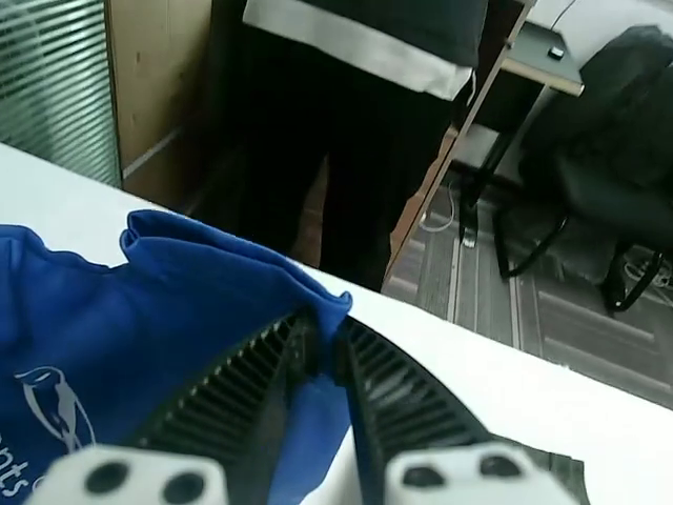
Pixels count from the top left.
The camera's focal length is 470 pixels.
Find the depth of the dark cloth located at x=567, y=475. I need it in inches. 17.8 in, roughly.
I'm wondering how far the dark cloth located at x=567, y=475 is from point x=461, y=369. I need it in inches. 5.4 in or so.
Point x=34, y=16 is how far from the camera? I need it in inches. Maybe 34.4 in.
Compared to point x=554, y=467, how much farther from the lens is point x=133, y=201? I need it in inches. By about 4.3 in.
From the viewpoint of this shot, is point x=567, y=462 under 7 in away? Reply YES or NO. NO
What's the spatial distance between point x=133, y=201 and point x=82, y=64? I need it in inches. Roughly 25.9 in in a straight line.
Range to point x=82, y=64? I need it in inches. I'd say 40.5 in.
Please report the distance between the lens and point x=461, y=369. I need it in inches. 20.7 in, roughly.
